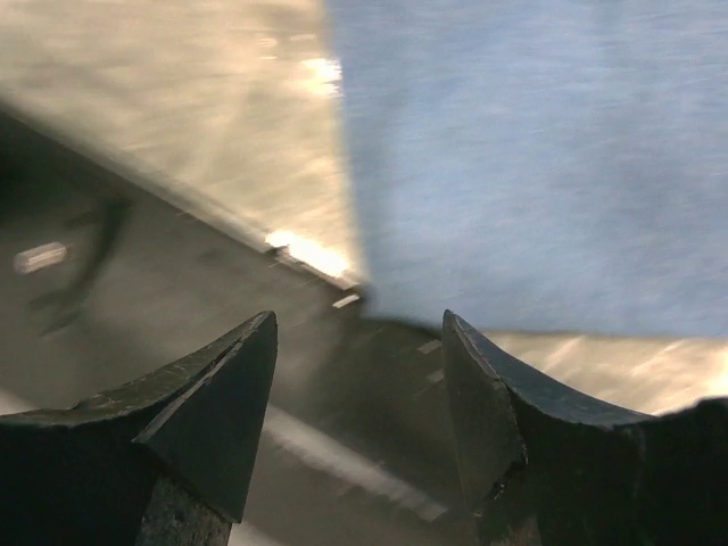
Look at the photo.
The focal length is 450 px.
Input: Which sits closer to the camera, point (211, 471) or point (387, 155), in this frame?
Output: point (211, 471)
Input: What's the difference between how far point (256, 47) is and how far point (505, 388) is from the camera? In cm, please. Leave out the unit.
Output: 10.3
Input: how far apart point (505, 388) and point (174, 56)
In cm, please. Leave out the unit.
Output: 19.4
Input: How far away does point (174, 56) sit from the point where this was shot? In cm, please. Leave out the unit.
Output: 19.2
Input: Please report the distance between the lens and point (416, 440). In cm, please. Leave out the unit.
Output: 19.1
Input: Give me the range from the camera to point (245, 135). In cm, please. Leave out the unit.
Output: 19.2
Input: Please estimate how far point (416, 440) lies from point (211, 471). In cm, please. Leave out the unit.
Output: 11.7
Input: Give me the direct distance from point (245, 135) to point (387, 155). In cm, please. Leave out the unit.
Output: 6.2
